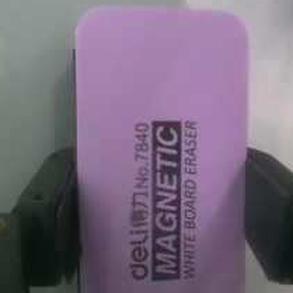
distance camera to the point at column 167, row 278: 7.8 centimeters.
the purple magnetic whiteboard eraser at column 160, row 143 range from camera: 7.9 centimeters.
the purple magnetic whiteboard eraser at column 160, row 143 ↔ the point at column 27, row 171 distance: 6.0 centimeters.
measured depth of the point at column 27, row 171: 11.3 centimeters.
